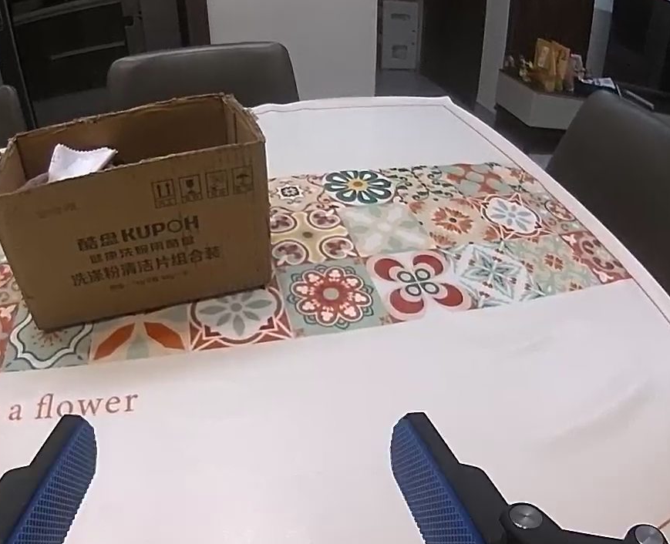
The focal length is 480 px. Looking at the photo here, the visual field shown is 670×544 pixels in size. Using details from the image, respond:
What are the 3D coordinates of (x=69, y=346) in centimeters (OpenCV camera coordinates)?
(-24.1, 6.8, 38.2)

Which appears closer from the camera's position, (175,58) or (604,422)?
(604,422)

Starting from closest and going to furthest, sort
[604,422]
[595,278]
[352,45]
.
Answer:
[604,422] < [595,278] < [352,45]

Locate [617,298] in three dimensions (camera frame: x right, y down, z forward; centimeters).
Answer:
(33.4, 2.6, 48.6)

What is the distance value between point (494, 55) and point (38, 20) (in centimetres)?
322.3

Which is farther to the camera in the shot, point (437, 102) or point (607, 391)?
point (437, 102)

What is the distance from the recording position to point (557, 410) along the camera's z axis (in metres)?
0.37

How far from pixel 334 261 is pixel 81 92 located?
3.56 meters

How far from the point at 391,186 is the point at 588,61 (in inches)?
113.45

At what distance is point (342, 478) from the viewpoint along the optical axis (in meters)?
0.31

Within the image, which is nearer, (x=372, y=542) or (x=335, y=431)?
(x=372, y=542)

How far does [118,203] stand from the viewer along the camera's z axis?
1.125 feet

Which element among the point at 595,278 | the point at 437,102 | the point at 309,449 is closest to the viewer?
the point at 309,449

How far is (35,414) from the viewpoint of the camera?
0.32 m

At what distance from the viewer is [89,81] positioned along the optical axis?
10.227 ft

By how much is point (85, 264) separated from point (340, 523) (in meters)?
0.29

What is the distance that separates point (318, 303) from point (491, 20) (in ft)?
9.46

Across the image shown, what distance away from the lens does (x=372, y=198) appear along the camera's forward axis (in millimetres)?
608

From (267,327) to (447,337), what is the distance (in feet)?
0.54

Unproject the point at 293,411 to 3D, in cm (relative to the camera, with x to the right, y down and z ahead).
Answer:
(-3.0, 10.7, 35.4)

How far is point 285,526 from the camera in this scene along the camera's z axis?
281 mm

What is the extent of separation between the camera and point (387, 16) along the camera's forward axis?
11.366 ft

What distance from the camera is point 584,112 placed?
2.502 feet
